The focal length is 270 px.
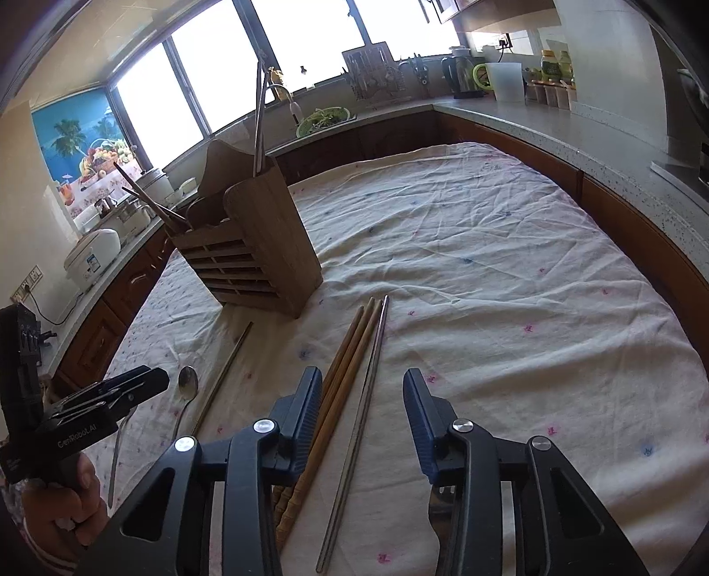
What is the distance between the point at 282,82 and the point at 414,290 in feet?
5.808

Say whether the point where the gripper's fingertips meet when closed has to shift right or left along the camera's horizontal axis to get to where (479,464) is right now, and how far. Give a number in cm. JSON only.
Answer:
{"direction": "right", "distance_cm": 3.2}

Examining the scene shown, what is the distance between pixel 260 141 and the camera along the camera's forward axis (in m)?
0.192

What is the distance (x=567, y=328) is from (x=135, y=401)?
0.315 meters

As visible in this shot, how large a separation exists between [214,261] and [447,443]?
262 millimetres

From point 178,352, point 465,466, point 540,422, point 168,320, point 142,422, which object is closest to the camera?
point 465,466

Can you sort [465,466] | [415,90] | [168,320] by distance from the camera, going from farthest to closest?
[415,90] > [168,320] > [465,466]

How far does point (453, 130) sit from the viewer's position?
809 millimetres

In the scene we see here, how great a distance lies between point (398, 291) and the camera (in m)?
0.244

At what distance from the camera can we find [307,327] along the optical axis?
24.6 cm

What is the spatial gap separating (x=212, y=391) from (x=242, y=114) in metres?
2.054

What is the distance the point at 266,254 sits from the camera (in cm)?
22.1

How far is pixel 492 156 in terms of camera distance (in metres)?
0.397

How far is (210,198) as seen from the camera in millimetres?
226

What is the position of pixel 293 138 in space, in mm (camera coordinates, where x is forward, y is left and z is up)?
(1437, 415, 1034)

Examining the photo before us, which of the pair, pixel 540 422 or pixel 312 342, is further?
pixel 312 342

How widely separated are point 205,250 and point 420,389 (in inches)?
9.56

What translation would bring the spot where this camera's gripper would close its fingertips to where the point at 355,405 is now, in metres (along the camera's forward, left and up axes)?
(0.050, 0.004, -0.033)

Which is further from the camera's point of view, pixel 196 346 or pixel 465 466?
pixel 196 346

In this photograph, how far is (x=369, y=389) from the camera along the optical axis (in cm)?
18.4

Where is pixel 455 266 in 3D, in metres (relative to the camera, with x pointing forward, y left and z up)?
(0.243, -0.089, 0.036)

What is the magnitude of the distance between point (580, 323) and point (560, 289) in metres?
0.037

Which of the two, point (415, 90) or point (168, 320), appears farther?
point (415, 90)

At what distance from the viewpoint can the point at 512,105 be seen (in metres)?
0.591

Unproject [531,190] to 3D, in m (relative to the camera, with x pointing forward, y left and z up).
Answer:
(0.292, -0.232, 0.154)

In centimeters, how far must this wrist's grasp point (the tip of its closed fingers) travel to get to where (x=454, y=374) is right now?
7.6

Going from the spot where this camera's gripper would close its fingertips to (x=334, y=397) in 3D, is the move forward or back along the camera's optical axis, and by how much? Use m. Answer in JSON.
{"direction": "forward", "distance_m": 0.057}
